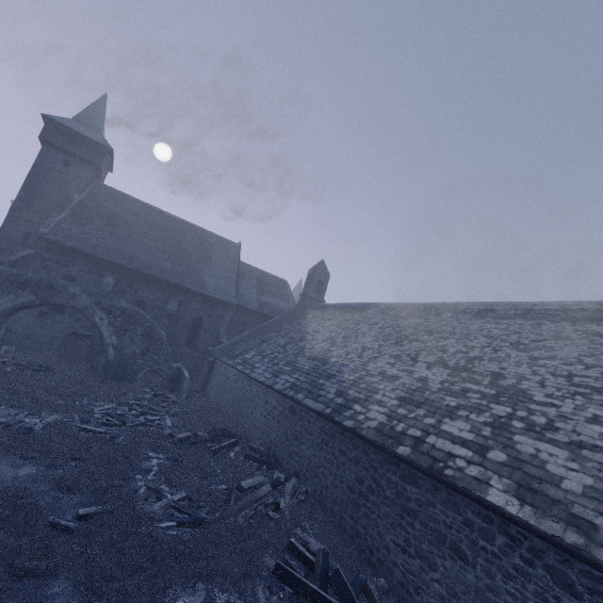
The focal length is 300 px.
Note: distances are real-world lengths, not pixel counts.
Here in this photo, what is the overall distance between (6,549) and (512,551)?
830cm

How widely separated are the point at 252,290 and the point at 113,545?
75.5 ft

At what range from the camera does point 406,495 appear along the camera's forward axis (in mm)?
7055

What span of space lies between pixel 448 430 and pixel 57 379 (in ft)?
54.4

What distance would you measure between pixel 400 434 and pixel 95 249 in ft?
71.5

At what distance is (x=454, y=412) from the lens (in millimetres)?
7965

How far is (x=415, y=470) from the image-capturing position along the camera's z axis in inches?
280

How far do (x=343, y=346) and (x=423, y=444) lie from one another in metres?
7.58

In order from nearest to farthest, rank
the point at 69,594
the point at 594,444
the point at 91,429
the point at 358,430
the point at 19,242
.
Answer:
1. the point at 69,594
2. the point at 594,444
3. the point at 358,430
4. the point at 91,429
5. the point at 19,242

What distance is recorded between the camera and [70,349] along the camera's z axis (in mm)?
19562

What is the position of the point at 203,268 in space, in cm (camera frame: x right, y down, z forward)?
(-818, -273, 2528)

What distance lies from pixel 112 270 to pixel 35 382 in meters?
9.83

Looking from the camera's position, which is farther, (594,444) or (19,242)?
(19,242)

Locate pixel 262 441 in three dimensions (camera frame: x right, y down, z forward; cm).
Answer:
(-169, 604, 1301)

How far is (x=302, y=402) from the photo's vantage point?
11.2 meters

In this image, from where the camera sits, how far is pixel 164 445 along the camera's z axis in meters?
10.6

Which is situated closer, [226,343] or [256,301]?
[226,343]

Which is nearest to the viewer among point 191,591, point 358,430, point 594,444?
point 191,591

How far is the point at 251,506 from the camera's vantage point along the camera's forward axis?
26.7 feet

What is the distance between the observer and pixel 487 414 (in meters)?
7.53

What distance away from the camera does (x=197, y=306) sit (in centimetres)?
2373

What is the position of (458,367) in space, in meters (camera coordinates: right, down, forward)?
(5.12, 2.17, 9.84)

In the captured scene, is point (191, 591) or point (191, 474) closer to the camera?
point (191, 591)
